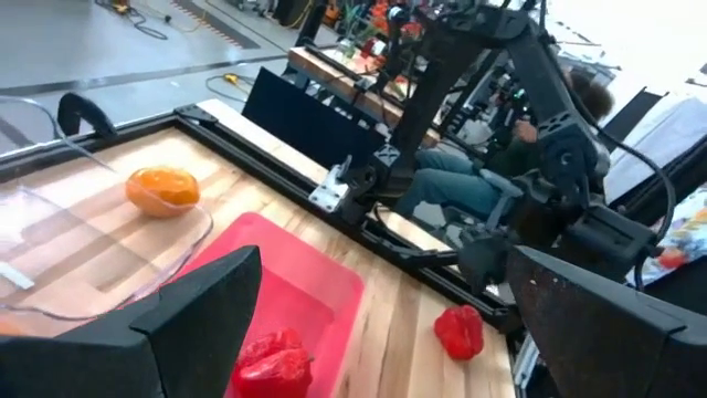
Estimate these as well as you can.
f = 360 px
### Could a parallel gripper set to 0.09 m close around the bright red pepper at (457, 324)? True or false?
true

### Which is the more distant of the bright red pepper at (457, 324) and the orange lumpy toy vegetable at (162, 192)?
the bright red pepper

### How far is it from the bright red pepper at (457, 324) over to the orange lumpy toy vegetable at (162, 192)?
0.458 m

